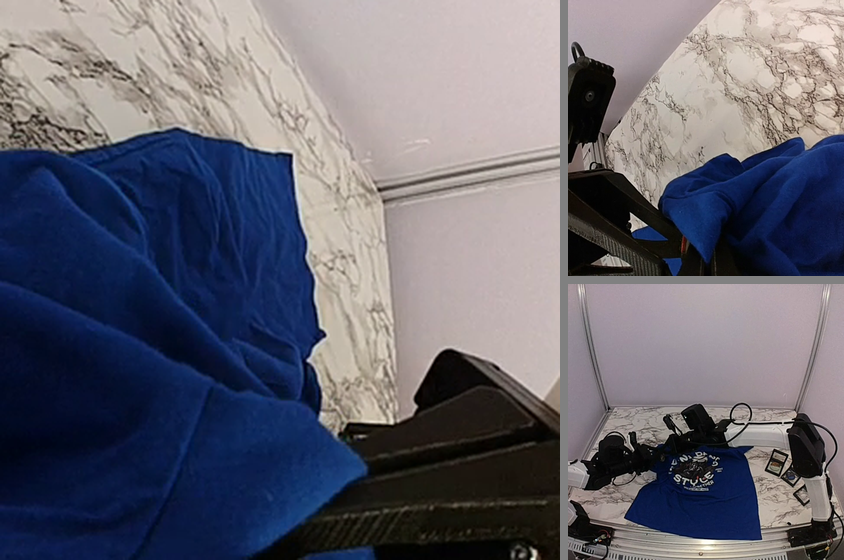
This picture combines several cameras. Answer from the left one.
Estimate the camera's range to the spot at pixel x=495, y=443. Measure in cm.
around 11.5cm
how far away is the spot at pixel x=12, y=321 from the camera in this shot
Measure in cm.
around 10.3cm
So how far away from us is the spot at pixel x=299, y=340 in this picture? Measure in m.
around 0.478m
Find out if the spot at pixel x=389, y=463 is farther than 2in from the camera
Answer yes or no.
yes
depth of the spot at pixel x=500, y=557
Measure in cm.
around 10.7cm
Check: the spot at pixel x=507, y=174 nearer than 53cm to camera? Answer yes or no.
no
